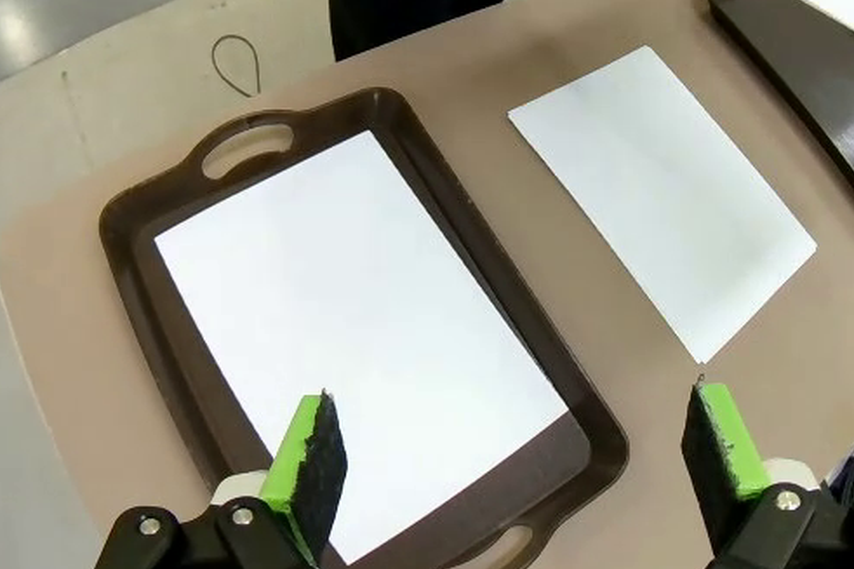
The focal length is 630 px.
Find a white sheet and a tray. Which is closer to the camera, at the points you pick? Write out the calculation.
White sheet: at (691, 216), depth ≈ 60.1 cm
Tray: at (531, 491), depth ≈ 44.9 cm
Comparison: 44.9 < 60.1
Closer: tray
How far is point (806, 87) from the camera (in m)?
0.727
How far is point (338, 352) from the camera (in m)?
0.462
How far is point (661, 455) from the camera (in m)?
0.488
